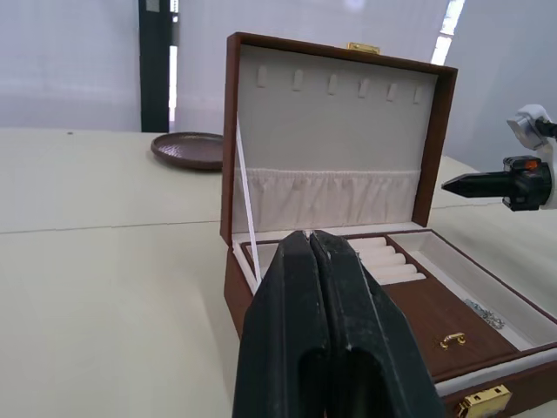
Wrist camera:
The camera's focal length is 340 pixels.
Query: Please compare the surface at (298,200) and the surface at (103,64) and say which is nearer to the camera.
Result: surface at (298,200)
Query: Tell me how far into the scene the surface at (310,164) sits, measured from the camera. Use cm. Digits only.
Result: 33.5
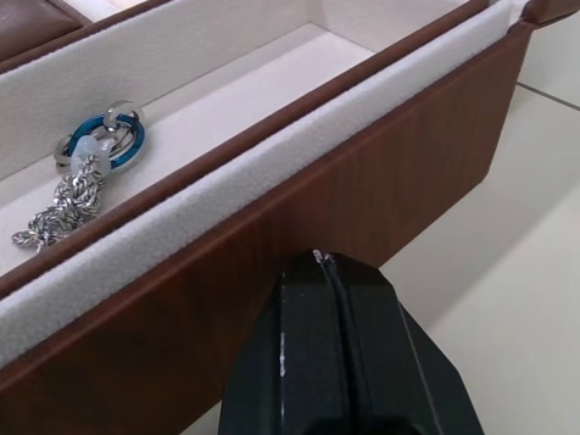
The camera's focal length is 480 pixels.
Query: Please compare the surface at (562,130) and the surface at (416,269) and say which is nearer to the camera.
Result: surface at (416,269)
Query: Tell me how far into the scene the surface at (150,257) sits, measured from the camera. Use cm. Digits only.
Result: 7.4
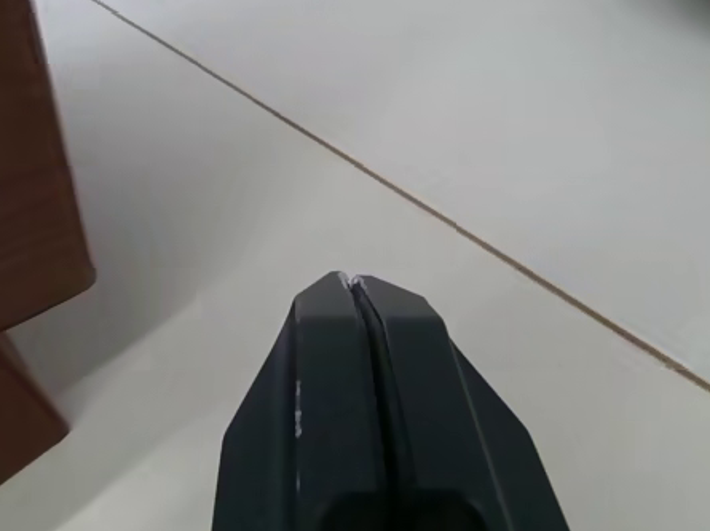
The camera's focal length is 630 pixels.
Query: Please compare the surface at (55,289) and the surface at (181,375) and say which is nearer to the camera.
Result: surface at (55,289)
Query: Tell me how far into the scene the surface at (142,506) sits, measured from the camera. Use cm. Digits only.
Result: 16.1
